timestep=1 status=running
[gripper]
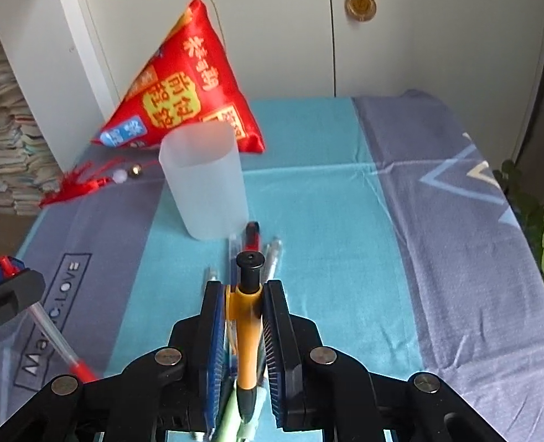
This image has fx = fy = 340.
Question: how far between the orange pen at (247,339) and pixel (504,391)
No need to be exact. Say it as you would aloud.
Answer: twenty-two centimetres

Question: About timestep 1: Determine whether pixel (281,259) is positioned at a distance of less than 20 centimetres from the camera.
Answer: no

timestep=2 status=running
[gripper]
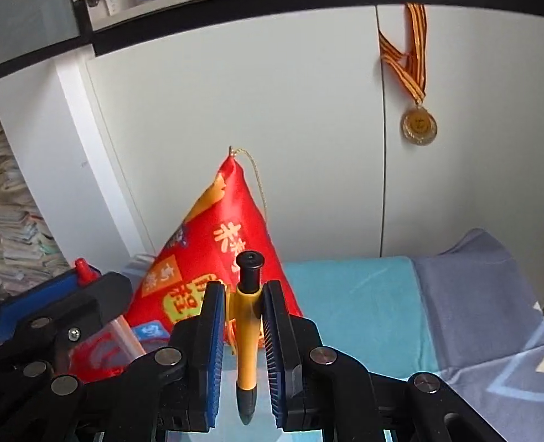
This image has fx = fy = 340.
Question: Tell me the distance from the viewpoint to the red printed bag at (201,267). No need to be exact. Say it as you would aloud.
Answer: twenty-nine centimetres

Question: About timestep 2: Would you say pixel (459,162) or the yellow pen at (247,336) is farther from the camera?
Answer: pixel (459,162)

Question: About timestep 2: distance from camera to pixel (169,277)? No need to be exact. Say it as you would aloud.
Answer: thirty centimetres

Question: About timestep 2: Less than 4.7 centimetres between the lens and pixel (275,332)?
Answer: no

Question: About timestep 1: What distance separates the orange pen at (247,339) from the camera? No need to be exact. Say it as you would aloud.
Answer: thirteen centimetres

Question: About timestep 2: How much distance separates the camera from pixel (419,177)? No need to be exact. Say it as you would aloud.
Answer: fifty-eight centimetres

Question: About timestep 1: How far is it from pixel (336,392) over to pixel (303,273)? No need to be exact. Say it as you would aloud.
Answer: twenty-three centimetres

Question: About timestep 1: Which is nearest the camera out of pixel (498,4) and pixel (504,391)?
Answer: pixel (504,391)

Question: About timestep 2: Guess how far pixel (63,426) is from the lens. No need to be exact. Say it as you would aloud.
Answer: five centimetres

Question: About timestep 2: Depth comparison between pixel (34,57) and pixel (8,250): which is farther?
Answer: pixel (8,250)

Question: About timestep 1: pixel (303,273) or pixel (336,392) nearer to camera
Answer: pixel (336,392)

